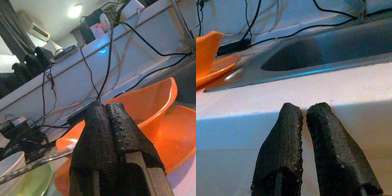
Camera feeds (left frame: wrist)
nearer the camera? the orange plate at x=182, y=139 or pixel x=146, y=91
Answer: It's the orange plate at x=182, y=139.
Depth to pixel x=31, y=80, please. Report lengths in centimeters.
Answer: Somewhere near 62.3 centimeters.
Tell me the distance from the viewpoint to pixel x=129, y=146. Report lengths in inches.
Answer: It's about 2.4 inches away.
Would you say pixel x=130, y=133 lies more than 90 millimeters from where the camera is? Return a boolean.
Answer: False
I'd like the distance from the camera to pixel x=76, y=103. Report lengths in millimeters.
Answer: About 643 millimeters.
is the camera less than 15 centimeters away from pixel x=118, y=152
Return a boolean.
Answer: True
